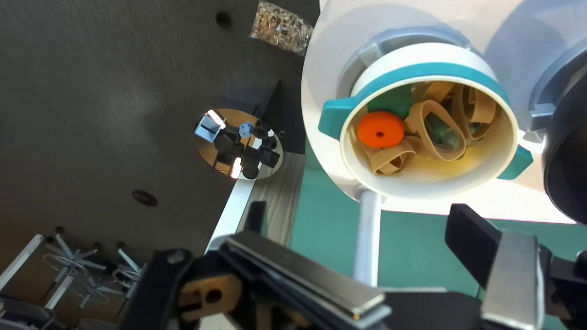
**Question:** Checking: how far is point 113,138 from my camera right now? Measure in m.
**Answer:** 2.26 m

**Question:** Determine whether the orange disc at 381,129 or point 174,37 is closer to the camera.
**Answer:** The orange disc at 381,129

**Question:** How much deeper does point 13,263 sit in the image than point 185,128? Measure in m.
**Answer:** 1.43 m

